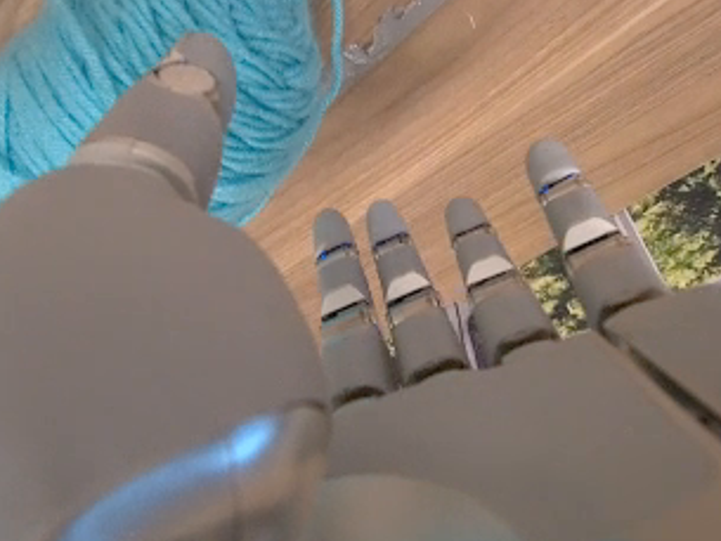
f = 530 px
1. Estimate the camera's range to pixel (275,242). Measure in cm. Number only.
38.9
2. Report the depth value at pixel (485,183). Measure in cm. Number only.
37.6
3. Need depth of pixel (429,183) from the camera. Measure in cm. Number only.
36.6
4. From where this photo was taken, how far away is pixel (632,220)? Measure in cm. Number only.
42.9
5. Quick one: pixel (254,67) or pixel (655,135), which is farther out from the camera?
pixel (655,135)
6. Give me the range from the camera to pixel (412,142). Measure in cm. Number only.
33.1
